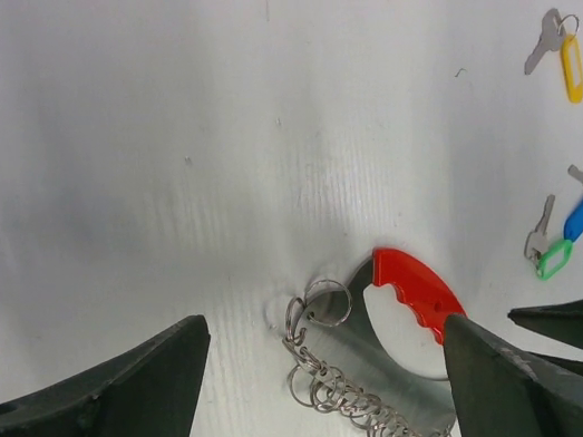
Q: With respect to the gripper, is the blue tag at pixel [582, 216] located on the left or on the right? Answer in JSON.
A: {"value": "right"}
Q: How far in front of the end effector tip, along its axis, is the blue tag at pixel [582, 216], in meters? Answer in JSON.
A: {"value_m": 0.170}
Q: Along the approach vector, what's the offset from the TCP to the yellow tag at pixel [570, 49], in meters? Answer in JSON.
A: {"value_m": 0.233}
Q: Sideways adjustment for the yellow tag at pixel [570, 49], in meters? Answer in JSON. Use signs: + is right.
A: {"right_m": 0.175}
